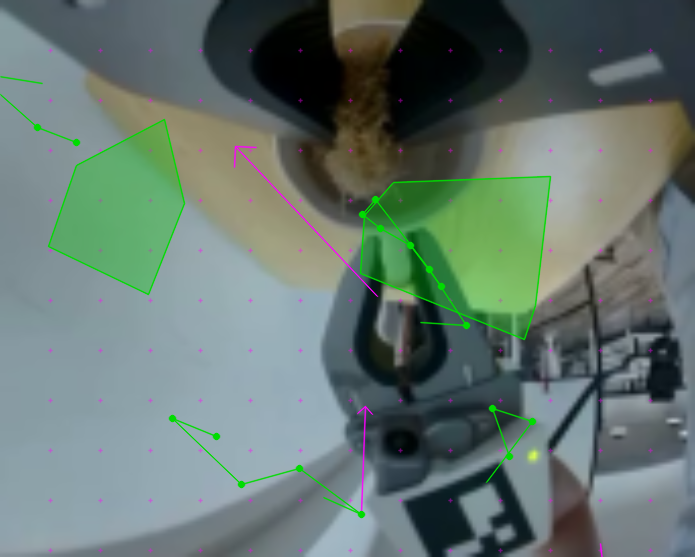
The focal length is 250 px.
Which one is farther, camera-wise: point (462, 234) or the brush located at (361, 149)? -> point (462, 234)
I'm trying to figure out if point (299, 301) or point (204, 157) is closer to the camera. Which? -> point (204, 157)
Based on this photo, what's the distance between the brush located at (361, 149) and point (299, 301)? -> 0.711 meters
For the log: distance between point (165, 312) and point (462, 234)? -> 0.458 meters
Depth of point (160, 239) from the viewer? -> 0.330 meters
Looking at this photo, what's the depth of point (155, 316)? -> 0.329 meters
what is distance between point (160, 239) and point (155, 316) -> 0.118 meters
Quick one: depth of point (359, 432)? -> 0.127 meters
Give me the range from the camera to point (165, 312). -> 0.346 meters
